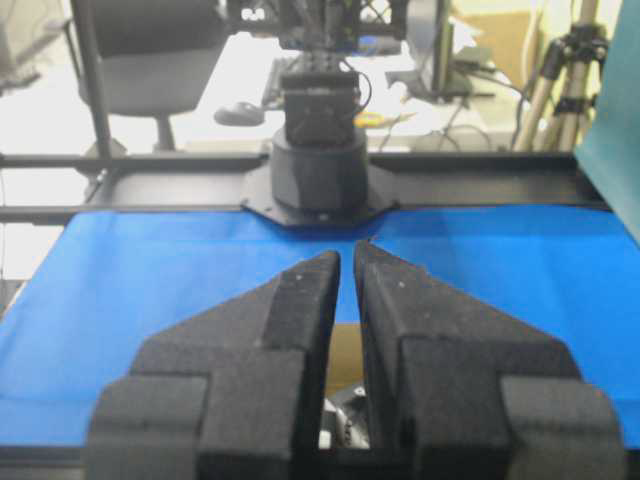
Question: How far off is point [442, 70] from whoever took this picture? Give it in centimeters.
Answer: Approximately 129.6cm.

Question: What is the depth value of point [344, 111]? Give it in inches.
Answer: Approximately 29.1in.

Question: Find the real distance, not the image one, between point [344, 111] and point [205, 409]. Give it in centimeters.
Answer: Approximately 68.5cm.

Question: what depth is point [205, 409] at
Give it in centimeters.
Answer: Approximately 7.9cm.

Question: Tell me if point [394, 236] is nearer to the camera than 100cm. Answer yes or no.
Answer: Yes.

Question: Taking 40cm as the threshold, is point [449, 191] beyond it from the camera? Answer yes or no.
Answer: Yes.

